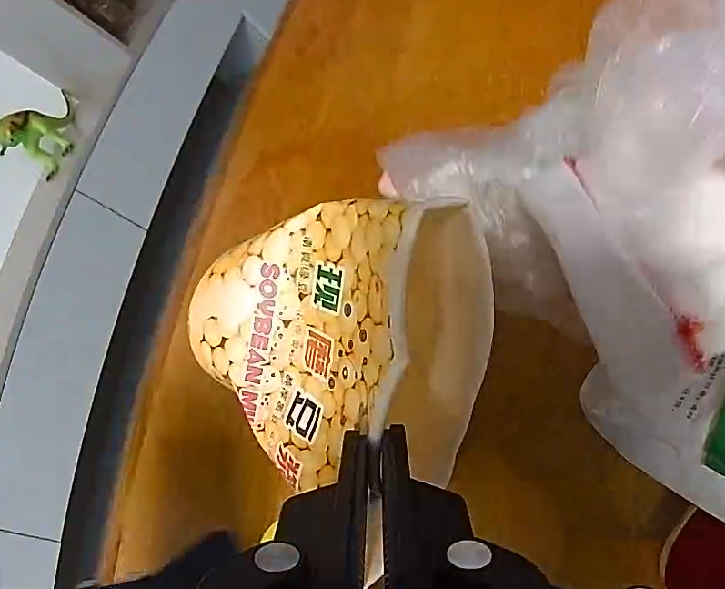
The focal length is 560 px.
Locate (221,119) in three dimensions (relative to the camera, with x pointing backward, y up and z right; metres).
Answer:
(-1.449, 0.477, -0.384)

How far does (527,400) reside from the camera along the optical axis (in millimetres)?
182

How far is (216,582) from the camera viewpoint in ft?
0.226

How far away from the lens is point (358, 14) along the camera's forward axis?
36.1 cm

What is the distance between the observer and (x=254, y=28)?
135.4cm

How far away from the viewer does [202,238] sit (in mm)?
359

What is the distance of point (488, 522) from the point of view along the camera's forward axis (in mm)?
172

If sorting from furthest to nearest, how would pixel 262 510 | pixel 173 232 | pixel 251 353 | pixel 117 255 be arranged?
pixel 173 232 → pixel 117 255 → pixel 262 510 → pixel 251 353

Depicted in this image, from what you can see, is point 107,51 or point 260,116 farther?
point 107,51

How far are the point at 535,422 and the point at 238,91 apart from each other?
4.837ft

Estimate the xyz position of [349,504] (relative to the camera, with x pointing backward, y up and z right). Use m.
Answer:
(-0.092, -0.036, -0.002)

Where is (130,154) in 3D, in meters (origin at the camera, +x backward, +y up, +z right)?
(-1.075, 0.293, -0.482)

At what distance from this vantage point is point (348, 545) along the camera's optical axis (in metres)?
0.082

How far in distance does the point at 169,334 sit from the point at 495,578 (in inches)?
11.88

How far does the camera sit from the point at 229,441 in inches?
10.45

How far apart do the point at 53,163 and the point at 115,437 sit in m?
0.626

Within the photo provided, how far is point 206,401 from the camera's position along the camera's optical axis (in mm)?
289

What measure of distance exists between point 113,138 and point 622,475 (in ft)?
3.709

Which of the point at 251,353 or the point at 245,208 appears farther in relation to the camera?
the point at 245,208

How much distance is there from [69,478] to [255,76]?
34.39 inches

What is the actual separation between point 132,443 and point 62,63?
3.739 feet

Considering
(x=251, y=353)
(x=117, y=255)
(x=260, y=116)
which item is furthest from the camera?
(x=117, y=255)

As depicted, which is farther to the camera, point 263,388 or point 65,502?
point 65,502
